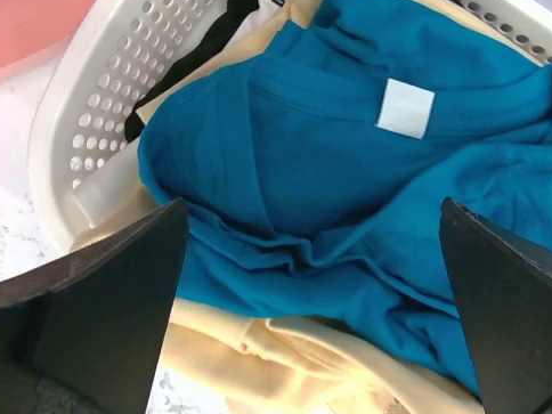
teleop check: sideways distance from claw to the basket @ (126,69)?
0.100 m to the left
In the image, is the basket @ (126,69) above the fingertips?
yes
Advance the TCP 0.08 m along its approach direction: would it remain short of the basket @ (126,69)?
yes
